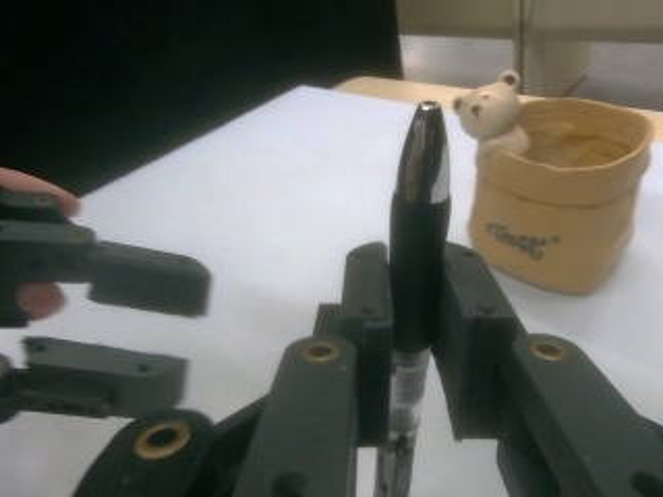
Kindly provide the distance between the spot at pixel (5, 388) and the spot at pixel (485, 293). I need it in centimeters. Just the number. 12.5
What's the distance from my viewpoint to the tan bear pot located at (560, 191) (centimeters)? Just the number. 18.6
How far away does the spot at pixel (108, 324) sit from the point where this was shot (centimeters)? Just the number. 30.0
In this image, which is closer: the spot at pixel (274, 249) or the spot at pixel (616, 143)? spot at pixel (616, 143)
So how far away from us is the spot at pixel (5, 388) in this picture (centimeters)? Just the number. 12.5
